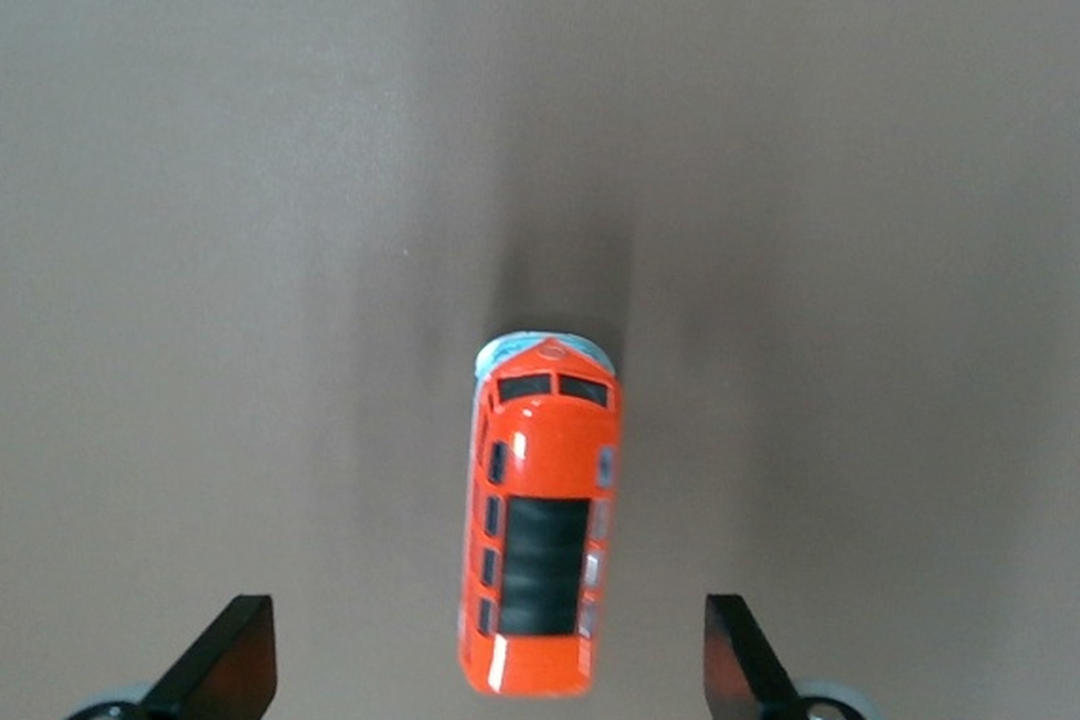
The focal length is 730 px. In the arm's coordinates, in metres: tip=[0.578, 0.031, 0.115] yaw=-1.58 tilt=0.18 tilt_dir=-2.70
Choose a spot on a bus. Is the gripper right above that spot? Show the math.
Bus: at (541, 523)
Where the gripper would land: (487, 473)
Error right in the picture ≈ 0.016 m
Error up in the picture ≈ -0.015 m
Picture right, in the arm's axes = (cos(yaw), sin(yaw)) = (cos(-1.58), sin(-1.58)) = (-0.009, -1.000)
Picture up, in the arm's axes = (-sin(yaw), cos(yaw)) = (1.000, -0.009)
Move = error right × picture right + error up × picture up = 0.016 × (-0.009, -1.000) + (-0.015) × (1.000, -0.009) = (-0.015, -0.016) m
Target = tip + move = (0.578, 0.031) + (-0.015, -0.016) = (0.563, 0.015) m
Length of the move = √((-0.015)² + (-0.016)²) = 0.022 m
Lined up (within 0.02 m)? 0.022 ≥ 0.02, so no
